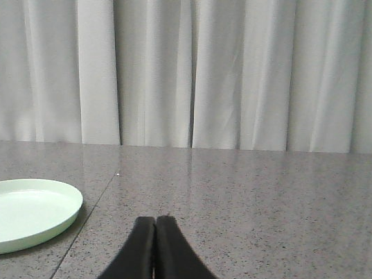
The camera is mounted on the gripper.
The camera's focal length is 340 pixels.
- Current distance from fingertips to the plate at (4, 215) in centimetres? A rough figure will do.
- 38 centimetres
